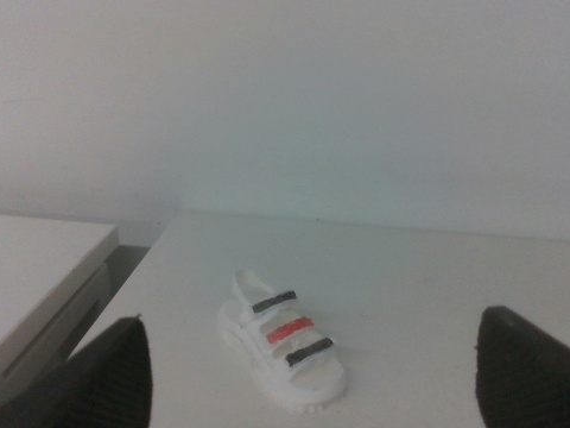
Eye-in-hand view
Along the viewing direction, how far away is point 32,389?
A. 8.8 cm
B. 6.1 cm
A
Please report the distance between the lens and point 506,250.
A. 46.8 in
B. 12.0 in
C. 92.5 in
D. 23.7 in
D
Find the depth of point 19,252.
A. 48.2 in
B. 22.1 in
B
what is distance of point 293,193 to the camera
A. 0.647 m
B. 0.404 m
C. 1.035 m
A
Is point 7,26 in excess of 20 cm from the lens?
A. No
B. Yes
B
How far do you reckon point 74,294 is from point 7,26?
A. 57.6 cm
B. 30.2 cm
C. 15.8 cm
B
